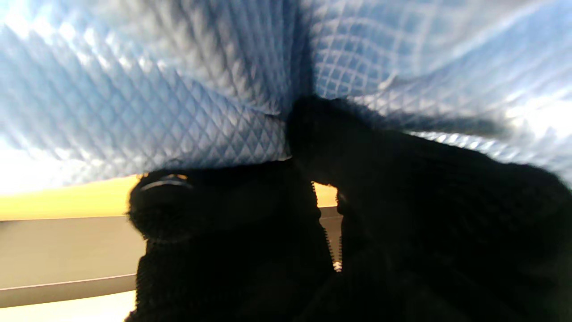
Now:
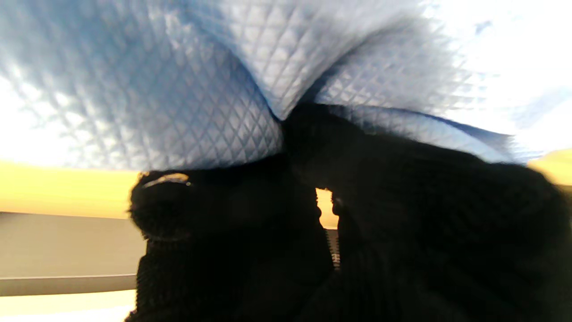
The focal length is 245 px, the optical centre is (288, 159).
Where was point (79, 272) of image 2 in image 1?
[78, 276]
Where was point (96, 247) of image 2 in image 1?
[93, 248]
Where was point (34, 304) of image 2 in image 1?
[34, 314]
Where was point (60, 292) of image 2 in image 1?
[61, 298]
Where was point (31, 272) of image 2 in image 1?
[30, 281]
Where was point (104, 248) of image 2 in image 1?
[101, 249]
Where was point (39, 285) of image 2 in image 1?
[39, 293]
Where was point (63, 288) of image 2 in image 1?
[64, 294]
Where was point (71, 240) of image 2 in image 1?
[66, 244]
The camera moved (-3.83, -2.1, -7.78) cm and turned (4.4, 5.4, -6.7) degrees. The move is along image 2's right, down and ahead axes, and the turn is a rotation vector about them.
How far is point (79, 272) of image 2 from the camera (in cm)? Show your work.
Same point in image 1: (78, 276)
Lens distortion: small
With the camera's turn undone = (78, 276) rotated by (-4.4, -5.4, 6.7) degrees = (9, 282)
Parallax in x = 9 - 79 = -70 px
Pixels from centre = 9 - 288 = -279 px
Depth = (focal length * move right - pixels from centre * move ahead) / parallax = (245 * (-3.83) - (-279) * (-7.78)) / (-70) = (-938.35 - 2170.62) / (-70) = -3108.97 / (-70) = 44.4 cm
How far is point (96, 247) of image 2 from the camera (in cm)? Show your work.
Same point in image 1: (93, 248)
Lens distortion: small
With the camera's turn undone = (93, 248) rotated by (-4.4, -5.4, 6.7) degrees = (34, 251)
Parallax in x = 34 - 96 = -62 px
Pixels from centre = 34 - 288 = -254 px
Depth = (focal length * move right - pixels from centre * move ahead) / parallax = (245 * (-3.83) - (-254) * (-7.78)) / (-62) = (-938.35 - 1976.12) / (-62) = -2914.47 / (-62) = 47.0 cm
